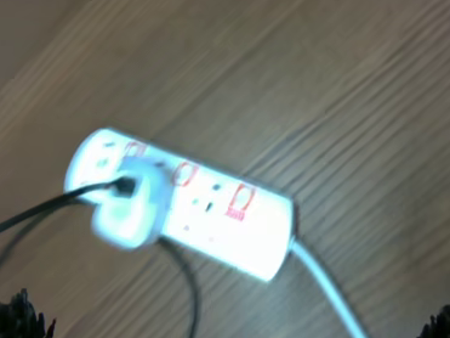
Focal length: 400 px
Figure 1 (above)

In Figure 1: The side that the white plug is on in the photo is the left.
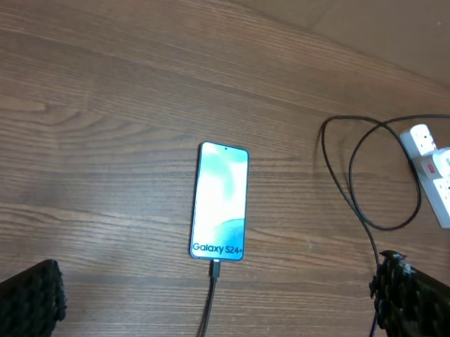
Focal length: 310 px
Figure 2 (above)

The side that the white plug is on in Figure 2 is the right.
